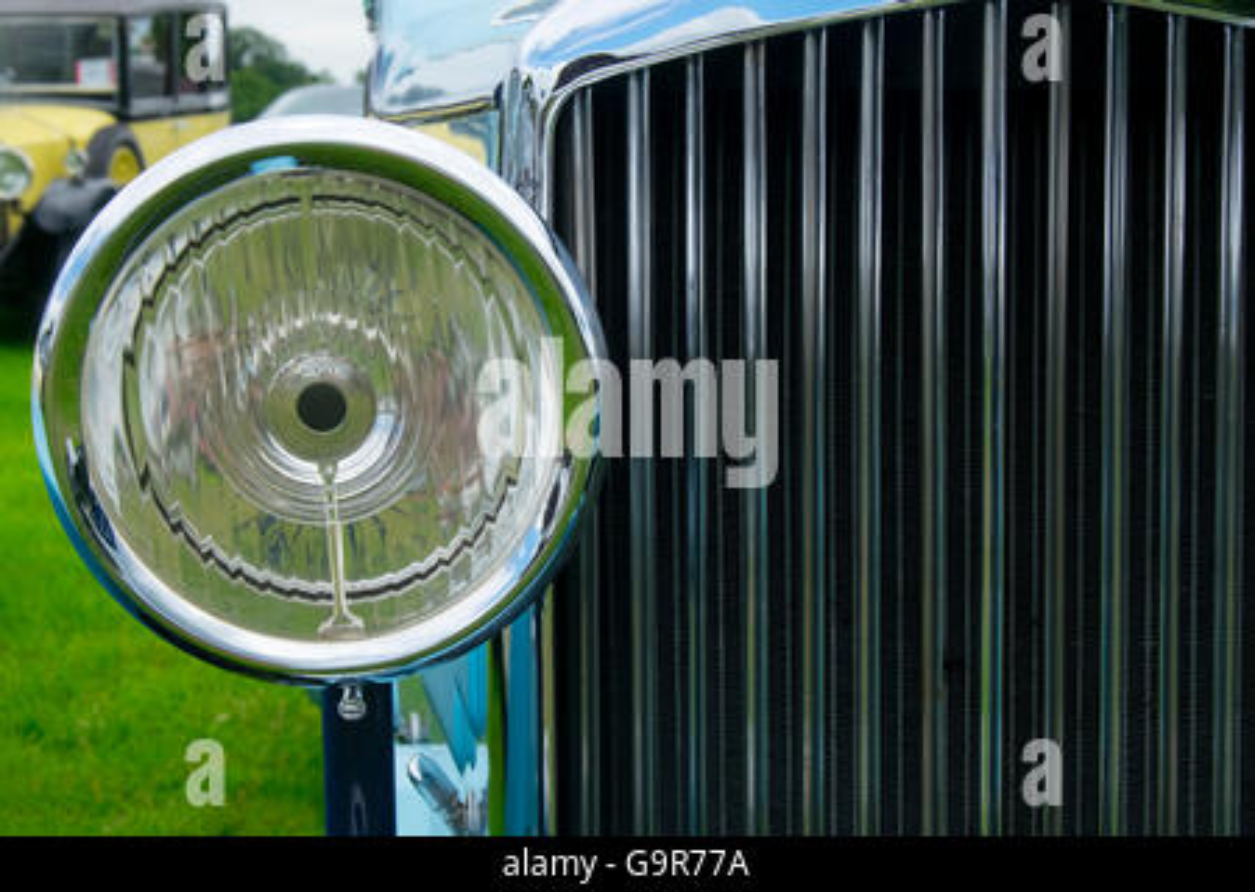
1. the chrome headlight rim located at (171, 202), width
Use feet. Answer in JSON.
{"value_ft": 0.8}
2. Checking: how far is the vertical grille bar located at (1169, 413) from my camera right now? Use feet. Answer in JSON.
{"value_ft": 4.1}
